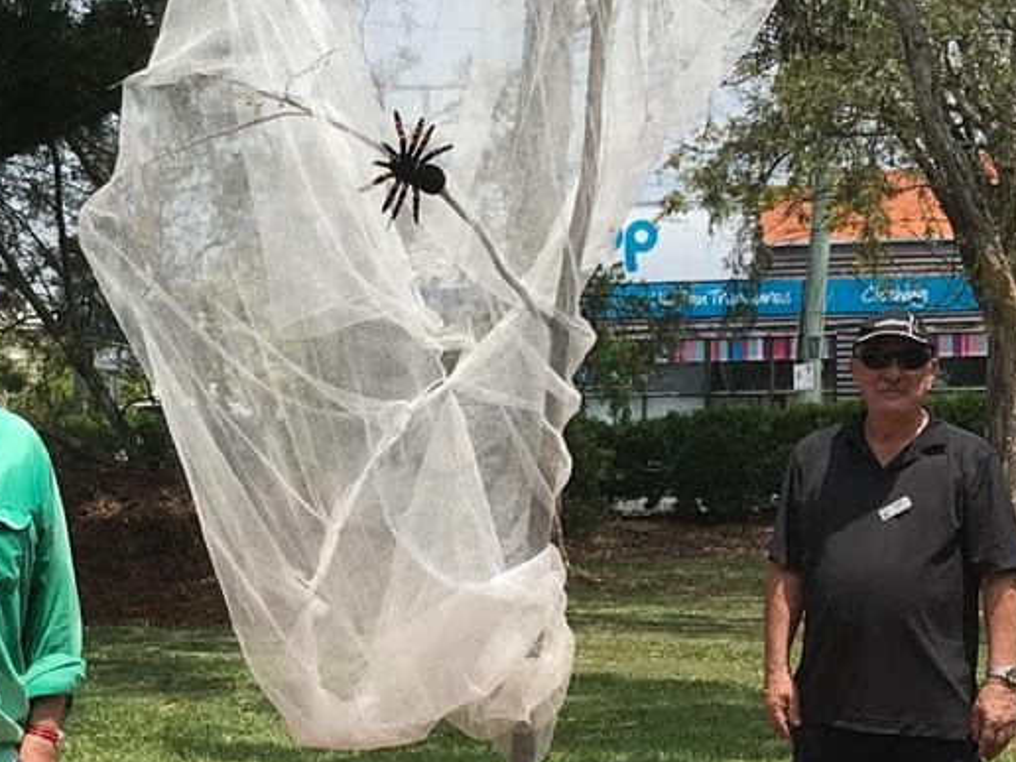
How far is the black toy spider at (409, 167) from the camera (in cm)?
397.3
